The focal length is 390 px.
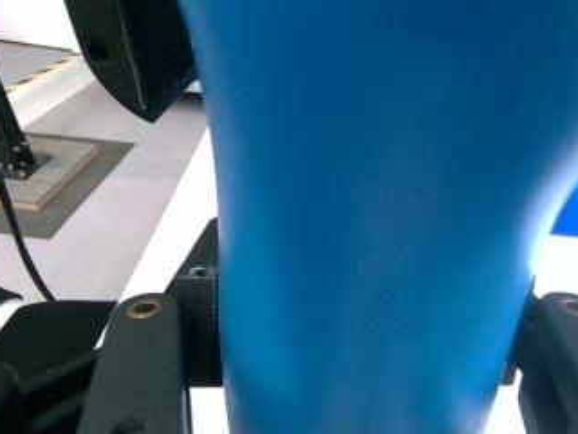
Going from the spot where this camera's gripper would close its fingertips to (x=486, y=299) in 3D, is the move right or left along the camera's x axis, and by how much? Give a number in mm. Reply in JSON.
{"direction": "right", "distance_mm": 18}

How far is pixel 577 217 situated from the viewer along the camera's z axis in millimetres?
260

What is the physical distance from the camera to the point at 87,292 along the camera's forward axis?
1053mm

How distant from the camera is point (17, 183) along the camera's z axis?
1400mm

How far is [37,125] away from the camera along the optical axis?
1784 millimetres

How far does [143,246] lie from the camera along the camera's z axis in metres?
1.202

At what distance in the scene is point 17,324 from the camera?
0.301m

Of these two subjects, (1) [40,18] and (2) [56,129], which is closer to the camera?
(2) [56,129]

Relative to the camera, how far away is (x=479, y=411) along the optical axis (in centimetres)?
7.3

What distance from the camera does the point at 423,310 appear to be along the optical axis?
5.6 centimetres

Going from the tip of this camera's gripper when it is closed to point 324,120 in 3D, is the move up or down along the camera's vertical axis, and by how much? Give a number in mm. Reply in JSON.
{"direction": "up", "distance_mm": 17}

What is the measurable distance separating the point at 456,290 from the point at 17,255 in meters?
1.371

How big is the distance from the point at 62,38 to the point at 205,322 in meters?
3.089

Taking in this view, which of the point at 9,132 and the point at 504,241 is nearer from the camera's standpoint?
the point at 504,241

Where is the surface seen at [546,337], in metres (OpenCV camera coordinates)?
(0.045, 0.021, 0.067)

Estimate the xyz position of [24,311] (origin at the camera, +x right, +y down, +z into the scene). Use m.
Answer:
(-0.208, 0.075, 0.312)

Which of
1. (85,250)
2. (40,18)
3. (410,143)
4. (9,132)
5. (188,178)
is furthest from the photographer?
(40,18)

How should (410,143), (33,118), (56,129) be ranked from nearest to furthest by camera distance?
(410,143)
(56,129)
(33,118)

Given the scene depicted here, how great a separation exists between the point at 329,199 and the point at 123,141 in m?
1.834

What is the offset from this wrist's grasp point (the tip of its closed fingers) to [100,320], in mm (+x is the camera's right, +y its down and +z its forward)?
(-162, 77, 204)

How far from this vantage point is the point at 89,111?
1.924 metres

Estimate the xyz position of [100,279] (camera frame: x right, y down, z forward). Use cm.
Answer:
(-51.8, 17.1, 109.0)

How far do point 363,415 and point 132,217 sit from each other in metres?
1.347

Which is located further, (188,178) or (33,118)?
(33,118)

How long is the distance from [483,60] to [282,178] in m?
0.025

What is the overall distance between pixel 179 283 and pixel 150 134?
71.94 inches

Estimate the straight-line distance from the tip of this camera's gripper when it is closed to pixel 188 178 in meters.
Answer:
0.217
